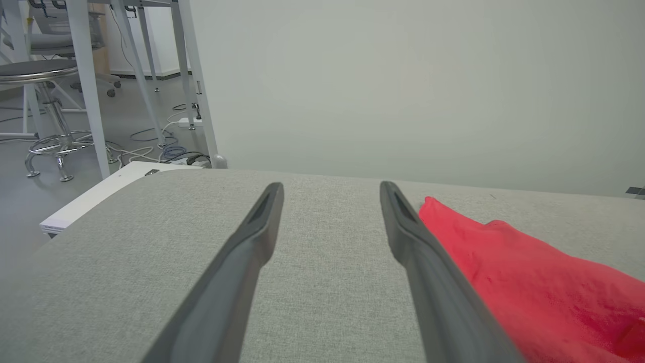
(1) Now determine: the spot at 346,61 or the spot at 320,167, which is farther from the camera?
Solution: The spot at 320,167.
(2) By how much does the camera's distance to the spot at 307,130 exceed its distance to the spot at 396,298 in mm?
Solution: 409 millimeters.
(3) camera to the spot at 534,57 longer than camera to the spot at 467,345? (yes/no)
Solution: Yes.
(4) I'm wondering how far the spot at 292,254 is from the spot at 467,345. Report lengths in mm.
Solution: 238 millimeters.
